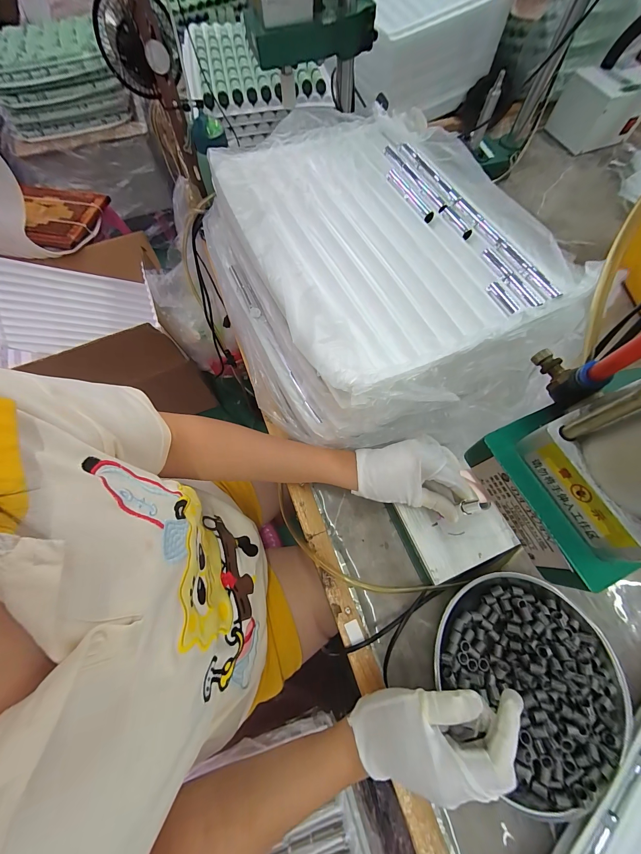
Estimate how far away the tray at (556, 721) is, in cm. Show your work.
Edge pixels: (465, 585), (596, 802)
True size ≈ 28.2 cm
Size in pixels = √((596 − 465)² + (802 − 585)²) = 253 px
Focal length ≈ 300 px
Depth = focal length × true size / size in pixels = 300 × 28.2 / 253 = 33.4 cm
